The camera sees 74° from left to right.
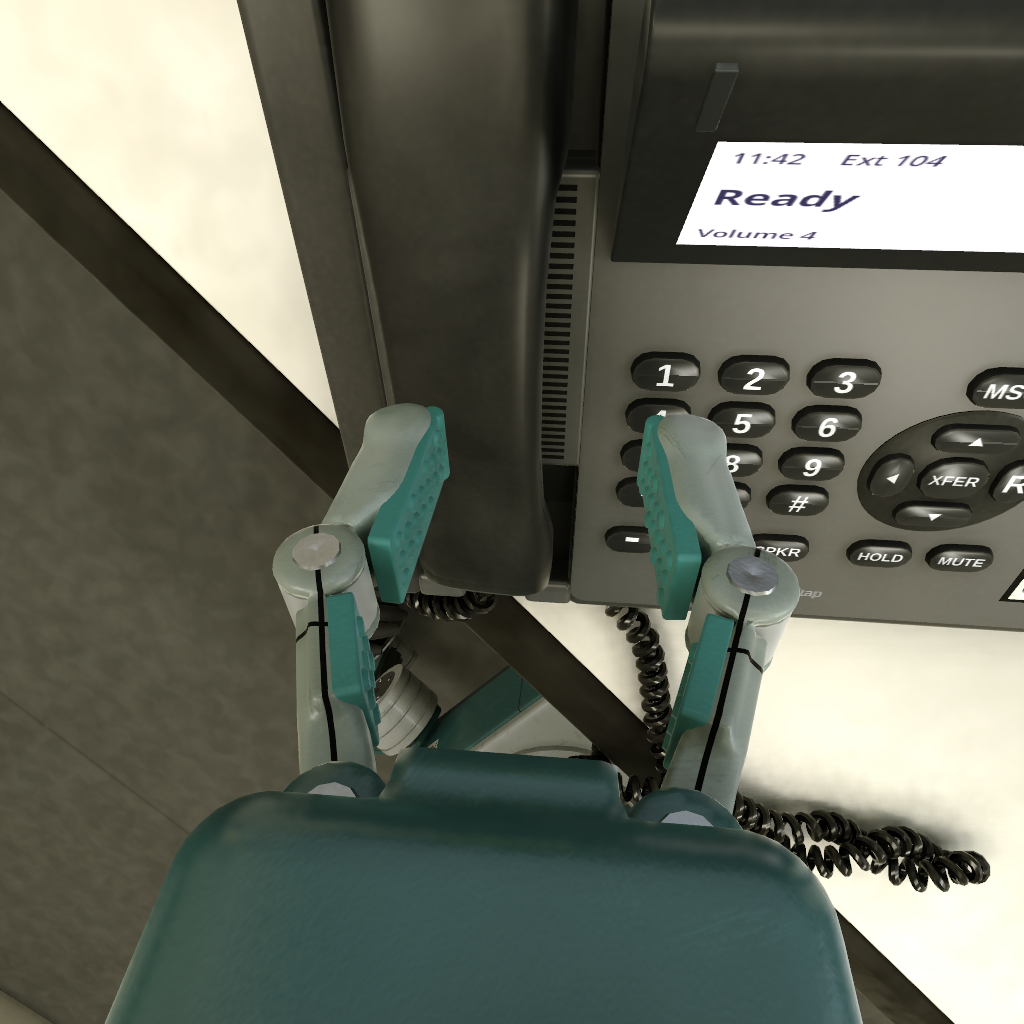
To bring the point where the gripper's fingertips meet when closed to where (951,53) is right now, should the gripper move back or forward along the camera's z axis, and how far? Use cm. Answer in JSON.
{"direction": "back", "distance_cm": 2.8}

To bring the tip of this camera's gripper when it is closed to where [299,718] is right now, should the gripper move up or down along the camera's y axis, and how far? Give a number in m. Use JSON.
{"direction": "down", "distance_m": 0.031}

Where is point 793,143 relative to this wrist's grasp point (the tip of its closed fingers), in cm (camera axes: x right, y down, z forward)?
(4.1, -5.4, -0.8)

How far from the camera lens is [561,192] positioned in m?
0.160

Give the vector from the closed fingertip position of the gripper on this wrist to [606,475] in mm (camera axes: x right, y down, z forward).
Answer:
(25, -5, 99)

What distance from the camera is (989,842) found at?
1.101ft

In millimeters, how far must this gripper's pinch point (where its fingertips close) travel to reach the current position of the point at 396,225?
69

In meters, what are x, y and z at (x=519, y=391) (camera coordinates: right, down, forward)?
(0.002, -0.030, 0.172)

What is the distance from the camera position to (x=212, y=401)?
3.513 ft

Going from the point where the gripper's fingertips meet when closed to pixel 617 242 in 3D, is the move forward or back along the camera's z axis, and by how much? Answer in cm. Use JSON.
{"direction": "forward", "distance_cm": 3.6}

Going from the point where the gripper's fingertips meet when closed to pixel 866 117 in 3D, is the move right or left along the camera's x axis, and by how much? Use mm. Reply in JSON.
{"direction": "right", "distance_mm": 49}

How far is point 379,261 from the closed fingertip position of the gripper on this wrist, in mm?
70

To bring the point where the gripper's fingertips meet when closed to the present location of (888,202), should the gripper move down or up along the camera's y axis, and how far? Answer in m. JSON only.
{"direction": "up", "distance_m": 0.052}

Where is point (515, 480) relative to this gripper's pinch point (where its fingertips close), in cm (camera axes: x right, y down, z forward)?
(-0.4, -0.3, 7.4)

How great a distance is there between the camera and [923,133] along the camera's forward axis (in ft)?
0.353

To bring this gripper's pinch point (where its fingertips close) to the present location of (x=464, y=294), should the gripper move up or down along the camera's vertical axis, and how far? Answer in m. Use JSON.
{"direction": "up", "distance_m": 0.043}

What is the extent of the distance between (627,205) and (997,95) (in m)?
0.061

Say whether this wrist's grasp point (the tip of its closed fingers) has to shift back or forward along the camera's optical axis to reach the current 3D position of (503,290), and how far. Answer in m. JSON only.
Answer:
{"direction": "forward", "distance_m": 0.034}

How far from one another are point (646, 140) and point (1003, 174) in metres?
0.063

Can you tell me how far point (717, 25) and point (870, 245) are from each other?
7.7 cm
